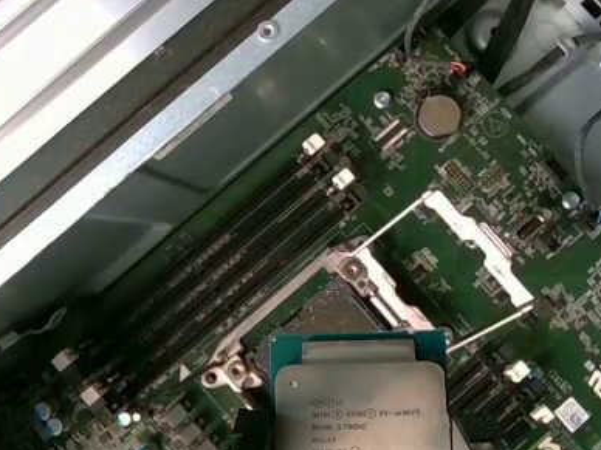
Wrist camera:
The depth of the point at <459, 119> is 28.3 cm.
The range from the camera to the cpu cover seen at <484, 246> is 28.1 cm.
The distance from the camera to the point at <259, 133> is 25.7 cm.
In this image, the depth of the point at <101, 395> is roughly 27.8 cm.
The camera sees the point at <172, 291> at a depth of 29.2 cm.
